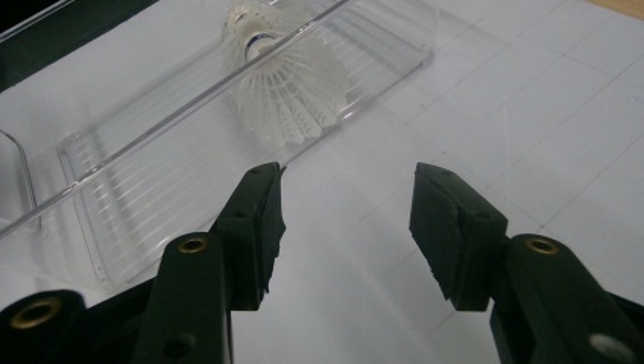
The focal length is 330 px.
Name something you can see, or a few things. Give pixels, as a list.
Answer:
- white shuttlecock [284, 84]

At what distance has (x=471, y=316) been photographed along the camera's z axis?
5.60 inches

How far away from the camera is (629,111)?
0.17 m

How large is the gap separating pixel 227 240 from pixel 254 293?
0.048 feet

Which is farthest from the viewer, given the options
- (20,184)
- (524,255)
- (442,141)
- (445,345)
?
(20,184)

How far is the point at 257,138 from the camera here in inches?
8.55

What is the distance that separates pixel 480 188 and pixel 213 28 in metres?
0.26

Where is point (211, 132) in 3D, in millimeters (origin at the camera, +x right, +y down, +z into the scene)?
(-75, -35, 228)

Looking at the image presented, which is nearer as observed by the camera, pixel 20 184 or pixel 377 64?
pixel 377 64

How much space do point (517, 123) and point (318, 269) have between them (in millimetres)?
135

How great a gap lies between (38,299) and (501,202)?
0.18 m

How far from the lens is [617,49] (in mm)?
191

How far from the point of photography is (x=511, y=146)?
176 millimetres

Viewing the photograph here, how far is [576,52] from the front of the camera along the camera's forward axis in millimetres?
196

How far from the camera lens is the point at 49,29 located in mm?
345

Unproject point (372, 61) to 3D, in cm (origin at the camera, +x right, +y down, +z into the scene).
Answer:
(3.6, -8.5, 22.9)

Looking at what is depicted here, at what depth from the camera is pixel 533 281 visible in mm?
61

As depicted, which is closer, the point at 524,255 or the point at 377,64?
the point at 524,255
